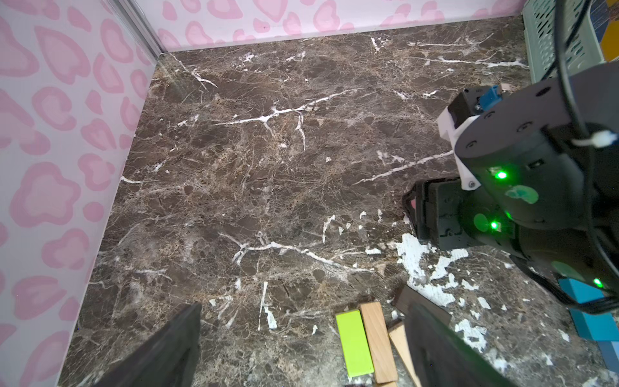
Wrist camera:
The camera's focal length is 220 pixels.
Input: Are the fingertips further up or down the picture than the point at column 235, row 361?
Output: The fingertips are further up in the picture.
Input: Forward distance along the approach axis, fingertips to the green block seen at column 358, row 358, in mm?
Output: Estimated 80 millimetres.
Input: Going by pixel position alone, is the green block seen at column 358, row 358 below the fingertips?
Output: Yes.
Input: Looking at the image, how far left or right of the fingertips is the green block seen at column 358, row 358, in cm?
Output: Around 6.4 centimetres right.
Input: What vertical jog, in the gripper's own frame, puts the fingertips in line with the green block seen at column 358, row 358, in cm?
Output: Shift 18.4 centimetres down.
